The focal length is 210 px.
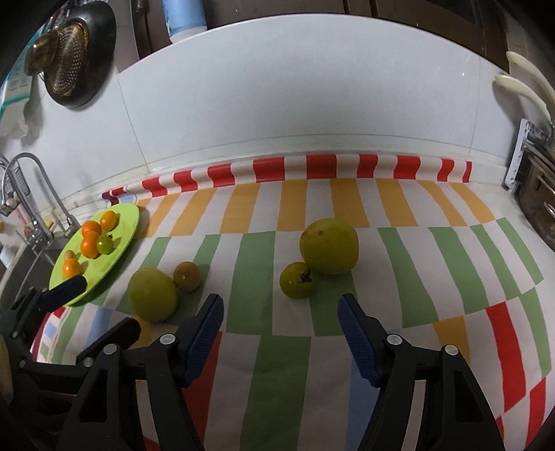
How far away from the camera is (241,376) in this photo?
129 mm

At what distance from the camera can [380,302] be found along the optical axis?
0.157 m

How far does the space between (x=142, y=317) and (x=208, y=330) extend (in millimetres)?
109

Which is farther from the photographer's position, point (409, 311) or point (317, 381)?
point (409, 311)

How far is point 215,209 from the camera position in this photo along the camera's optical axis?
0.282 metres

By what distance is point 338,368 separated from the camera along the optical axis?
0.126 metres

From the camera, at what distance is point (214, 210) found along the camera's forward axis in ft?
0.915

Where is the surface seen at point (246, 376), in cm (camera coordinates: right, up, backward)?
(-2.4, -9.9, -12.9)

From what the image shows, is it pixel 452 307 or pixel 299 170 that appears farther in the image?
pixel 299 170

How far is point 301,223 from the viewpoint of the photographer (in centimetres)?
23.8

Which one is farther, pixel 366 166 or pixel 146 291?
pixel 366 166

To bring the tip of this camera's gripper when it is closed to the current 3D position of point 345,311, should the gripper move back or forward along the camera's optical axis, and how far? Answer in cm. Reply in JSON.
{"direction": "back", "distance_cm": 2.7}

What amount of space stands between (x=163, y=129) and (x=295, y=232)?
269 mm

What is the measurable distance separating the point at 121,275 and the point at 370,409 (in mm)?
292

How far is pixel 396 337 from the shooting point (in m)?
0.072

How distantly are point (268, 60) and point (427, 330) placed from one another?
13.38 inches

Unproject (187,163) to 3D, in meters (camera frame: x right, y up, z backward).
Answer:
(-0.156, 0.125, -0.317)

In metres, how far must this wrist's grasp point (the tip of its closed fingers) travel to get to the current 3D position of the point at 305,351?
0.049

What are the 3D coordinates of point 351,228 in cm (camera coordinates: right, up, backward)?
(5.6, 0.8, -16.3)

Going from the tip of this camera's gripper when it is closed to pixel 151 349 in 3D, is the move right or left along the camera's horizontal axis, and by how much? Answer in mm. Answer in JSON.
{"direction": "left", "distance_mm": 50}

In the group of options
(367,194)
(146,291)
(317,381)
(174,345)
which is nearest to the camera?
(174,345)

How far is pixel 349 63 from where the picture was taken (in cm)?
19.7

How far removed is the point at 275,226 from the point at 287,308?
0.336ft

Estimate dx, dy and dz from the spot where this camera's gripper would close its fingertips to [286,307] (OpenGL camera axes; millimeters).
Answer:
(4, -19, -38)

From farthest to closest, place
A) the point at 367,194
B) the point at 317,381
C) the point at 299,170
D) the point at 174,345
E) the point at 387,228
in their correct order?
the point at 299,170 > the point at 367,194 > the point at 387,228 > the point at 317,381 > the point at 174,345

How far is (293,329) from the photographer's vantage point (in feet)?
0.503

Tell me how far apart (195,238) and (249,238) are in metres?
0.068
